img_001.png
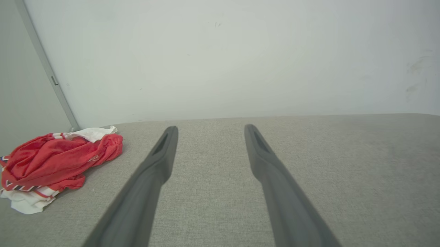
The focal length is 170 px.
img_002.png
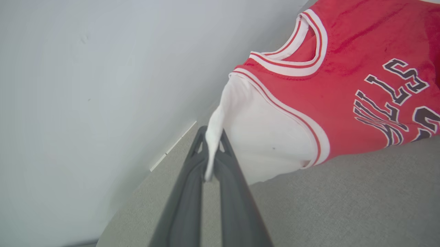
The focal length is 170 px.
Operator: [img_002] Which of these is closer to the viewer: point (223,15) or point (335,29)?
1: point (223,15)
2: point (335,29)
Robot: 2
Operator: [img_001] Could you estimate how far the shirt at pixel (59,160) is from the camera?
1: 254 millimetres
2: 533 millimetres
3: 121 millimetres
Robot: 1
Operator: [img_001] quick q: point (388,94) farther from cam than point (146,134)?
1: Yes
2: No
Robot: 1
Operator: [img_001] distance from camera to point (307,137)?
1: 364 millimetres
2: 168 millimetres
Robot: 1
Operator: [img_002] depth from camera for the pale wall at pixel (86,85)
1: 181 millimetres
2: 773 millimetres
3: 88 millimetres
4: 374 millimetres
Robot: 4
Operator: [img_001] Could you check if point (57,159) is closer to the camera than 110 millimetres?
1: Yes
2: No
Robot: 2
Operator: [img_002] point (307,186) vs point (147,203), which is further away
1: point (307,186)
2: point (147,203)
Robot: 2
